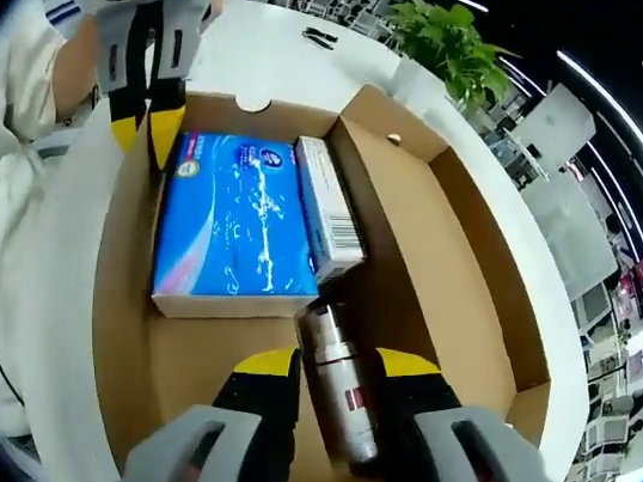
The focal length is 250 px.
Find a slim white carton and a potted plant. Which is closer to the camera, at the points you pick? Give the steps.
Slim white carton: pixel (329, 205), depth: about 17.6 cm
Potted plant: pixel (452, 42), depth: about 39.3 cm
Compare the depths: 17.6 < 39.3
Answer: slim white carton
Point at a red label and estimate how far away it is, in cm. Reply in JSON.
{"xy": [356, 400], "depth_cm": 14.2}
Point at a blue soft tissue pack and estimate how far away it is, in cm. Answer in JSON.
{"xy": [236, 213], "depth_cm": 15.0}
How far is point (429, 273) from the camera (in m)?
0.152
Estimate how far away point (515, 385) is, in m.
0.172
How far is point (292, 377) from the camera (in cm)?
8.2
